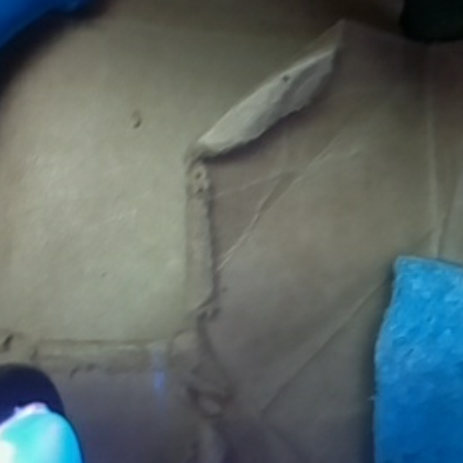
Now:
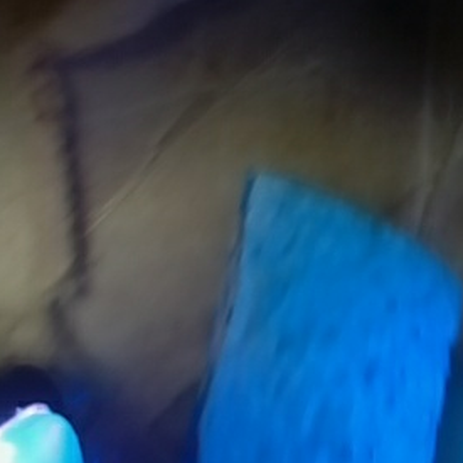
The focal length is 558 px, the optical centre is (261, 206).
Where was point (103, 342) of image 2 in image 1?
[224, 354]
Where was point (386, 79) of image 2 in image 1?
[403, 157]
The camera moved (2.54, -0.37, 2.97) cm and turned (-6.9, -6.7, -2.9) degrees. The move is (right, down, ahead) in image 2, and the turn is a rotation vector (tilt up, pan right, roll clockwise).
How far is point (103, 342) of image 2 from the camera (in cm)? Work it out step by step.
Match in image 1: (224, 354)
Lens distortion: small
Without the rotation = (224, 354) rotated by (6.9, 6.7, 2.9) degrees = (284, 283)
Shift in x = 284 - 103 = 181 px
Pixels from centre = 284 - 261 = 23 px
Depth = (focal length * move right - pixels from centre * move ahead) / shift = (558 * 2.54 - 23 * 2.97) / 181 = (1417.32 - 68.31) / 181 = 1349.01 / 181 = 7.5 cm
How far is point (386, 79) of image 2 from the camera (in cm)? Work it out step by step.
Match in image 1: (403, 157)
Lens distortion: small
Without the rotation = (403, 157) rotated by (6.9, 6.7, 2.9) degrees = (482, 94)
Shift in x = 482 - 386 = 96 px
Pixels from centre = 482 - 261 = 221 px
Depth = (focal length * move right - pixels from centre * move ahead) / shift = (558 * 2.54 - 221 * 2.97) / 96 = (1417.32 - 656.37) / 96 = 760.95 / 96 = 7.9 cm
